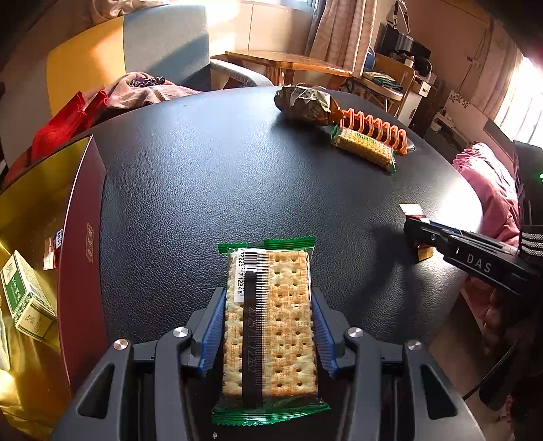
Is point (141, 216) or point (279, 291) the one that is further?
point (141, 216)

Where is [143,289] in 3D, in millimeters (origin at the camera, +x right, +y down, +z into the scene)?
(-90, 38, 130)

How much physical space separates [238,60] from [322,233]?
47.57 inches

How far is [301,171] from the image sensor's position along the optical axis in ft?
0.735

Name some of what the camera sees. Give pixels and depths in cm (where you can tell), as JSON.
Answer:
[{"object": "wooden table", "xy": [288, 63], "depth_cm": 63.6}, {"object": "black table", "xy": [204, 176], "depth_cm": 20.1}, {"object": "blue-grey chair", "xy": [170, 44]}, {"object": "green-and-white carton", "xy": [24, 299]}, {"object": "green-edged cracker packet", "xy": [270, 326], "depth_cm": 9.9}, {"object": "pink cloth", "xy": [489, 180]}]

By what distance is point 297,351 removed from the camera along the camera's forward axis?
9.1cm

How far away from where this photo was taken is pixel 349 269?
0.160 metres

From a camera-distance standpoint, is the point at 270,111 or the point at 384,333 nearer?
the point at 384,333

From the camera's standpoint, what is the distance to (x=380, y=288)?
152mm

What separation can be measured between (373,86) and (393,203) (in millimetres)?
1498

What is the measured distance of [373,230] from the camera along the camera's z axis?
0.187 meters

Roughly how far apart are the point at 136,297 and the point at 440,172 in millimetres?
533

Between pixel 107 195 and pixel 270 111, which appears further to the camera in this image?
pixel 270 111

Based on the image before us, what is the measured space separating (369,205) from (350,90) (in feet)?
5.285

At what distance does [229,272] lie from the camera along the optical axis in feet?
0.380

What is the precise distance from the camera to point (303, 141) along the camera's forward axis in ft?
0.875

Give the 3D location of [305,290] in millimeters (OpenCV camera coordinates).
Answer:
(21, 29, 110)

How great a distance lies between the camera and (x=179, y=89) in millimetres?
422
